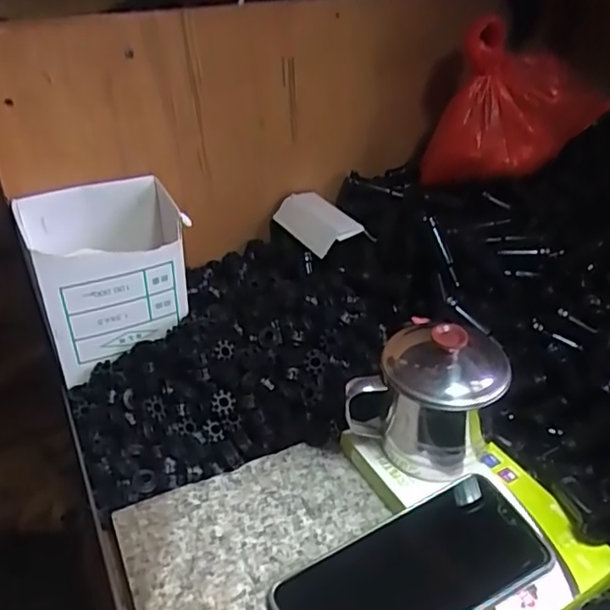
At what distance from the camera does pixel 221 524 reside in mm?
406

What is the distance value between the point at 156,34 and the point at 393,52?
245 mm

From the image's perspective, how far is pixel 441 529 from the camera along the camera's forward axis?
0.372 metres

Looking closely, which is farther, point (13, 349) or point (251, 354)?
point (13, 349)

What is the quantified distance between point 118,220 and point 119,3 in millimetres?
173

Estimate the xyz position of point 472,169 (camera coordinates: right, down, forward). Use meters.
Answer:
(0.159, -0.129, 0.570)

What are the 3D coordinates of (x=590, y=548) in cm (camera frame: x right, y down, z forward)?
(17.8, 15.1, 37.1)

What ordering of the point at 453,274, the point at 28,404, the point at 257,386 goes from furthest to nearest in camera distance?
the point at 28,404, the point at 453,274, the point at 257,386

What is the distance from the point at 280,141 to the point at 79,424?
0.313m

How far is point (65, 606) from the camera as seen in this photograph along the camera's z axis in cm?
109.7

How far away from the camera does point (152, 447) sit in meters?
0.456

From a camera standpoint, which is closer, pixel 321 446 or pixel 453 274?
pixel 321 446

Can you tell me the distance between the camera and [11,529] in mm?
1224

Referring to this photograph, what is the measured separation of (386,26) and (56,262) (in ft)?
1.206

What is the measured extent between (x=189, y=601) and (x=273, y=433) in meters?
0.138

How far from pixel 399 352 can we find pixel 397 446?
6.7 cm

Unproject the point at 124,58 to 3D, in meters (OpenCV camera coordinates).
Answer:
(-0.134, -0.183, 0.444)

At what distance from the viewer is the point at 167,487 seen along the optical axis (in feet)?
1.418

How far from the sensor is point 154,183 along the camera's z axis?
515 mm

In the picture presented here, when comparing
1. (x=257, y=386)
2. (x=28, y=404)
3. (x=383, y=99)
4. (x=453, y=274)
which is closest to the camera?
(x=257, y=386)

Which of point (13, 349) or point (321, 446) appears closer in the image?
point (321, 446)

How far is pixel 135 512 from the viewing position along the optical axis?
412mm

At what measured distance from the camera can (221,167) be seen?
22.65 inches
